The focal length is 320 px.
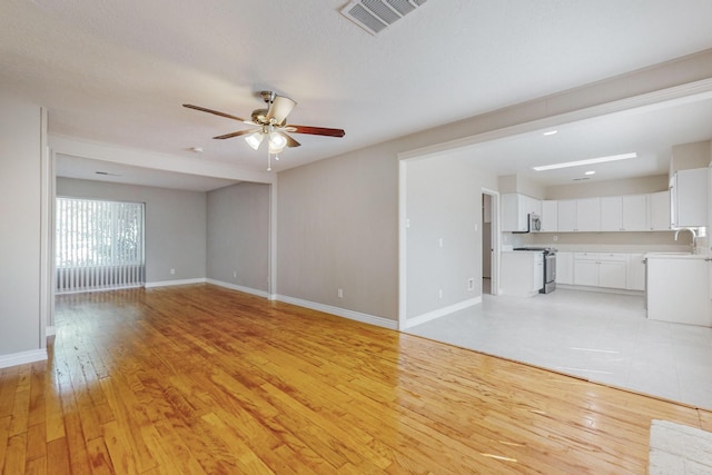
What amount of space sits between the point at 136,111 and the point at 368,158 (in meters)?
2.73

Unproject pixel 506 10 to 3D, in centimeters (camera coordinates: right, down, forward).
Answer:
(84, -127, 177)

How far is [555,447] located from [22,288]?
15.0 ft

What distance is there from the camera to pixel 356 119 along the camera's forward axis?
11.2 feet

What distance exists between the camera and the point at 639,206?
6574mm

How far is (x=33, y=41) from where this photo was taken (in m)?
2.07

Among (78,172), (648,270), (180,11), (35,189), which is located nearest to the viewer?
(180,11)

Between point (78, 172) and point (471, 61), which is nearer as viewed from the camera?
point (471, 61)

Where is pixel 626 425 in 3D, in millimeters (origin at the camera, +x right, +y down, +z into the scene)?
(1717, 1192, 2012)

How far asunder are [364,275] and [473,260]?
2.34m

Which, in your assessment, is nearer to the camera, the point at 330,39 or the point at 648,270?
the point at 330,39

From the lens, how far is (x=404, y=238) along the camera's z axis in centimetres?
412

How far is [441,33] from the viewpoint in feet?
6.48

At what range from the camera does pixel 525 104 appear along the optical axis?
9.61ft

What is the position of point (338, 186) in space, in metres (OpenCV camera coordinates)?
(-0.27, -0.79, 4.91)

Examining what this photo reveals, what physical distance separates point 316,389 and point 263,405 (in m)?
0.42

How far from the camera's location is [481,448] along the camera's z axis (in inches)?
70.9

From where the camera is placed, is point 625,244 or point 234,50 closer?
point 234,50

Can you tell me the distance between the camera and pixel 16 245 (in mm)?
3018

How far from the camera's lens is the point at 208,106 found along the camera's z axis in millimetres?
3088

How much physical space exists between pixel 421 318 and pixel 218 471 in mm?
3215

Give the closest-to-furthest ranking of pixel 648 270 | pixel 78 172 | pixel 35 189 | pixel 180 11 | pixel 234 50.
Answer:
pixel 180 11, pixel 234 50, pixel 35 189, pixel 648 270, pixel 78 172

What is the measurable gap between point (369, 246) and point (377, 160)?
119 centimetres
